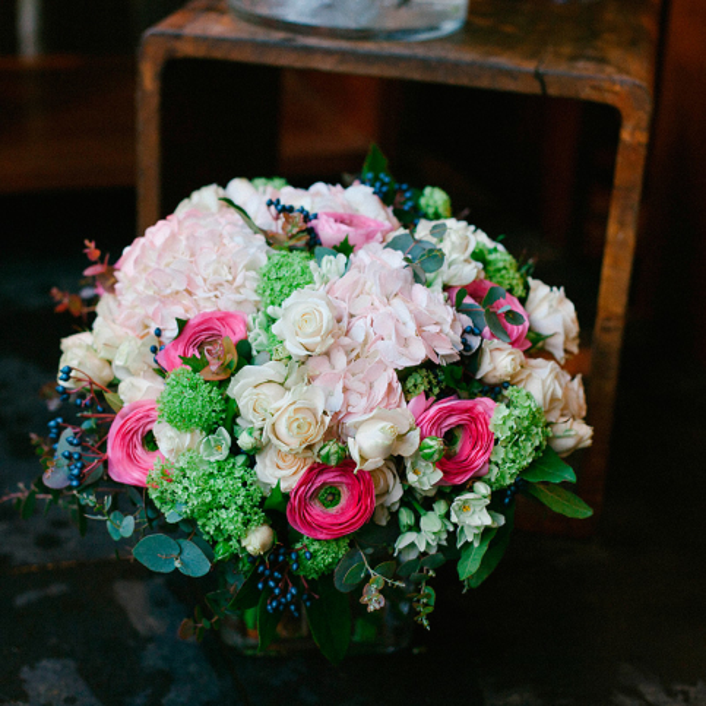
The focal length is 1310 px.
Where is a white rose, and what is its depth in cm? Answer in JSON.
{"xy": [553, 317], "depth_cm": 90.0}
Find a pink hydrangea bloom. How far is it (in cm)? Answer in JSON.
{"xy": [189, 271], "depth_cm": 86.8}
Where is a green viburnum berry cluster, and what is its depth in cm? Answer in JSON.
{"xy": [211, 494], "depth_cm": 79.7}
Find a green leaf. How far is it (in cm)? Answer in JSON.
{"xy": [331, 620], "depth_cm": 85.2}
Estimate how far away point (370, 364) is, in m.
0.806
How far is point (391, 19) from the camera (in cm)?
111.1
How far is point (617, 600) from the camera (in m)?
1.055
